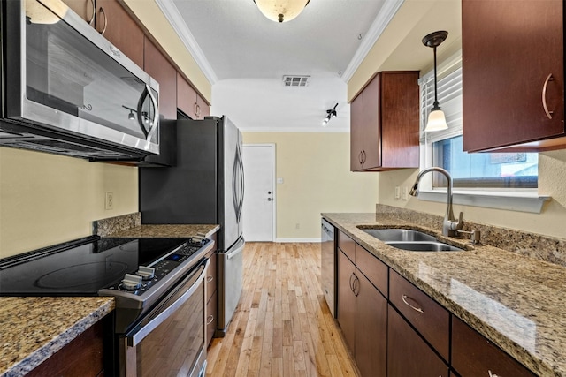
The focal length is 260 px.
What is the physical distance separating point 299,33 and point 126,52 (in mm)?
1279

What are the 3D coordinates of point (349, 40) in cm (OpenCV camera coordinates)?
(55, -123, 218)

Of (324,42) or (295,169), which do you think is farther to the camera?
(295,169)

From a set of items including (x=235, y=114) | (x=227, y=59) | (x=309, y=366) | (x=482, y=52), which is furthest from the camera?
(x=235, y=114)

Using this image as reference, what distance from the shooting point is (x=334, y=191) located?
550 cm

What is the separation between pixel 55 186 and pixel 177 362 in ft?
3.32

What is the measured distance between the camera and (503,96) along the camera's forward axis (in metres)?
0.91

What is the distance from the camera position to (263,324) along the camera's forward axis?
7.51ft

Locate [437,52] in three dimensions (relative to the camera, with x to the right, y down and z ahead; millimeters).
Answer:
(1080, -953, 1845)

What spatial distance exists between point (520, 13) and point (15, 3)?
143 cm

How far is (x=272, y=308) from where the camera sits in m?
2.58

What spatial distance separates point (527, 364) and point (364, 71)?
2.33 m

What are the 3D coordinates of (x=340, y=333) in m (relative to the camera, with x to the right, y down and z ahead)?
(0.47, 1.18, 2.14)

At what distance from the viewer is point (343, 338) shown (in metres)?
2.05

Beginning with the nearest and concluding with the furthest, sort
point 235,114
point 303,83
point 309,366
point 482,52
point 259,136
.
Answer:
point 482,52 → point 309,366 → point 303,83 → point 235,114 → point 259,136

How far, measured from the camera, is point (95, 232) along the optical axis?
157cm

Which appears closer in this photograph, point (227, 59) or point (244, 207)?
point (227, 59)

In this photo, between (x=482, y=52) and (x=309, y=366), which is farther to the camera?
(x=309, y=366)

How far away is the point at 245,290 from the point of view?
301 cm

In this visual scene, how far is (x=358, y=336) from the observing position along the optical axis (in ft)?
5.29

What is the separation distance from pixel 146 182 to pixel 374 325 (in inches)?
72.7

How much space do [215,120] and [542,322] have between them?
6.71 feet

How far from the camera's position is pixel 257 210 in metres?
5.50
